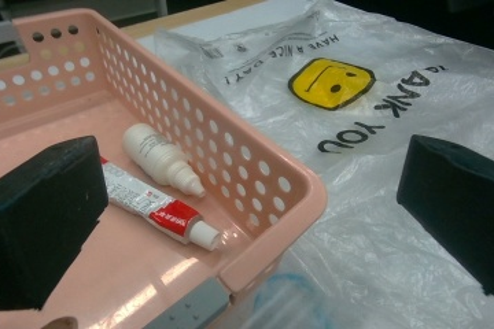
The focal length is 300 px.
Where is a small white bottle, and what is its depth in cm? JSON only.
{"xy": [161, 159], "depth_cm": 21.8}
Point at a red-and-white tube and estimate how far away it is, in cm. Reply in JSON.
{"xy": [172, 215], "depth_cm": 19.6}
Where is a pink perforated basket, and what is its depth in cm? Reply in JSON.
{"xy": [92, 85], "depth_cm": 30.9}
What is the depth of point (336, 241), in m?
0.21
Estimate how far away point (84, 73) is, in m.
0.30
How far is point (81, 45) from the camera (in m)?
0.28
